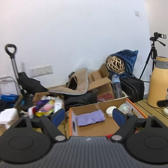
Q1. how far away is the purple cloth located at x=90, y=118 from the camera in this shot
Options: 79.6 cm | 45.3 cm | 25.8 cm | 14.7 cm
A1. 45.3 cm

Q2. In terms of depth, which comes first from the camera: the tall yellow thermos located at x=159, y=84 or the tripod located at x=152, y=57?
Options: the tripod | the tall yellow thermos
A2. the tall yellow thermos

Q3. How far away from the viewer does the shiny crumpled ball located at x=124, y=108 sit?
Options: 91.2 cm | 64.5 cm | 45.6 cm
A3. 45.6 cm

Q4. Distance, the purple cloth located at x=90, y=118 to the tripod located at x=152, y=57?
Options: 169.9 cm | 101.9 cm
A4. 101.9 cm

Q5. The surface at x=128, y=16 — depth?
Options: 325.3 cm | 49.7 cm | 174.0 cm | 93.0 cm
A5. 93.0 cm

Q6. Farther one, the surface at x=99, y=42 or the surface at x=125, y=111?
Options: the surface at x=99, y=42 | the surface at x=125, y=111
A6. the surface at x=99, y=42

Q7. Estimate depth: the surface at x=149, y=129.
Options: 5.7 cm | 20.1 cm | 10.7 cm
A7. 5.7 cm

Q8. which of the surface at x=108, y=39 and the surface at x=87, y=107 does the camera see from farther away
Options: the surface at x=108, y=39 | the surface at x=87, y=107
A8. the surface at x=108, y=39

